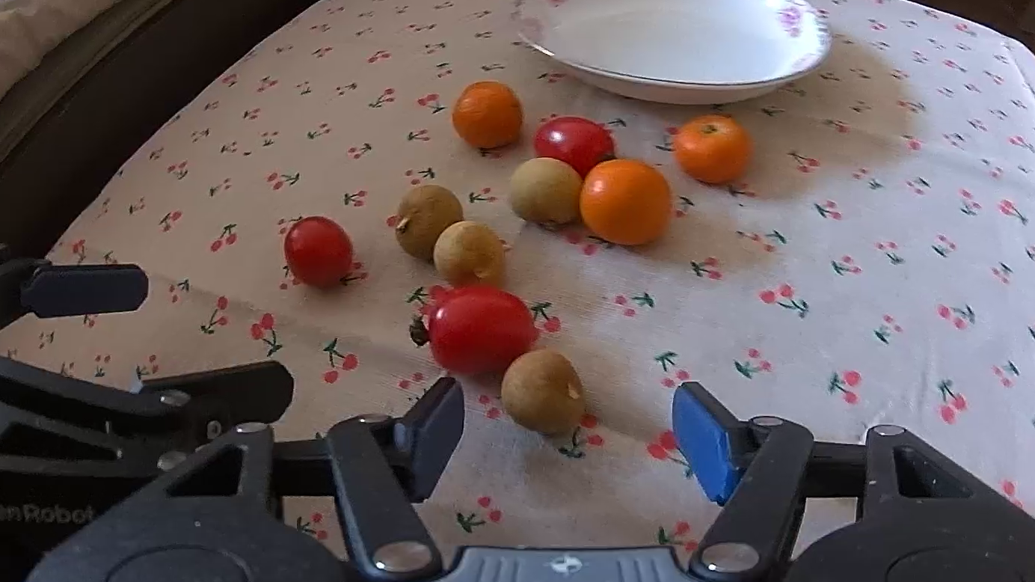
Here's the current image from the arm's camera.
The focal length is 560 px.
**Question:** Tell me the width of the brown fruit at pixel x=541, y=385 in the real world. Use millimetres.
**Answer:** 25mm.

**Question:** How far from the camera would you say the brown fruit at pixel x=541, y=385 is? Use millimetres.
**Answer:** 167mm.

**Question:** Which would the camera see as farther away: the cherry-print cloth at pixel x=915, y=257 or the white floral plate at pixel x=662, y=24?
**Answer:** The white floral plate.

**Question:** What's the range from the camera to the red tomato at pixel x=317, y=247? Use millimetres.
**Answer:** 204mm.

